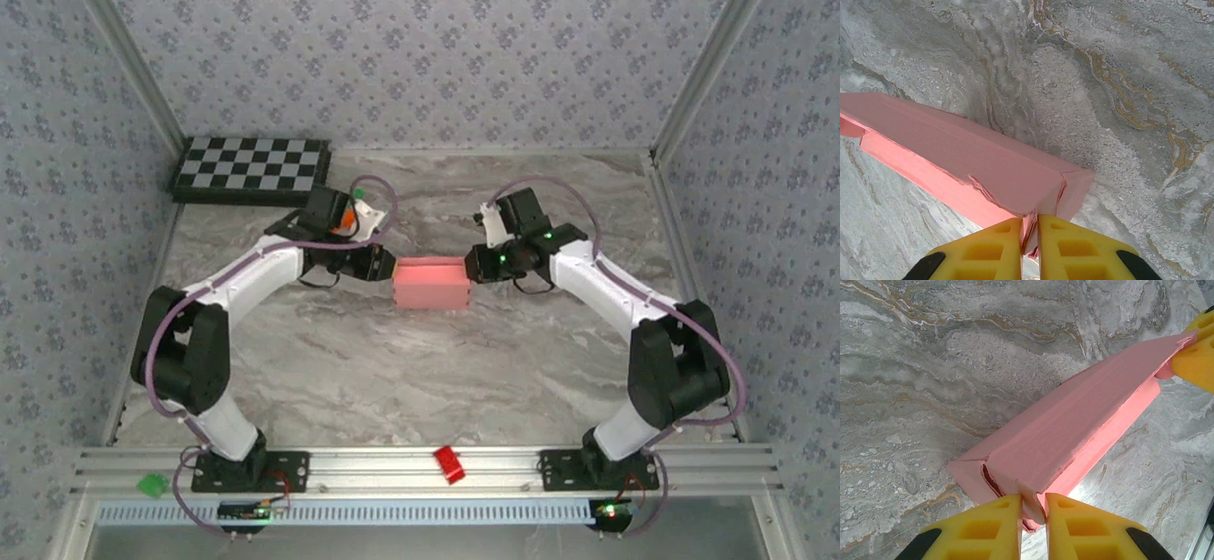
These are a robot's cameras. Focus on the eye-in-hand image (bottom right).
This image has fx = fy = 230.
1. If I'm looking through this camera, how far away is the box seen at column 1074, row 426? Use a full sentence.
As far as I can tell, the box seen at column 1074, row 426 is 11.5 centimetres from the camera.
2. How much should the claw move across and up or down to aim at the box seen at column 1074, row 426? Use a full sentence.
Depth aside, aligning with the box seen at column 1074, row 426 needs a move of 2.0 centimetres right and 2.0 centimetres up.
